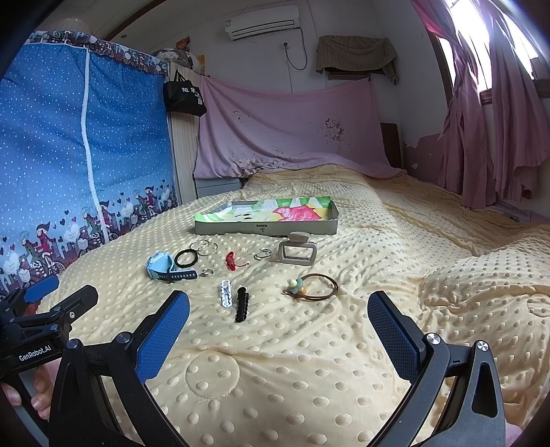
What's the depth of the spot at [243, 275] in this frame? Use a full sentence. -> In camera coordinates, the spot at [243, 275] has a depth of 31.7 cm.
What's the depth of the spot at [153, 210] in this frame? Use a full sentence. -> In camera coordinates, the spot at [153, 210] has a depth of 114.6 cm.
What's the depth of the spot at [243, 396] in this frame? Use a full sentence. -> In camera coordinates, the spot at [243, 396] has a depth of 12.2 cm.
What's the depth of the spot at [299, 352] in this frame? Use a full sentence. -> In camera coordinates, the spot at [299, 352] has a depth of 16.8 cm.
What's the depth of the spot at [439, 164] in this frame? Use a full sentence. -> In camera coordinates, the spot at [439, 164] has a depth of 105.2 cm.
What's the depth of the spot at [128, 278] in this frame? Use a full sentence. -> In camera coordinates, the spot at [128, 278] has a depth of 32.3 cm.
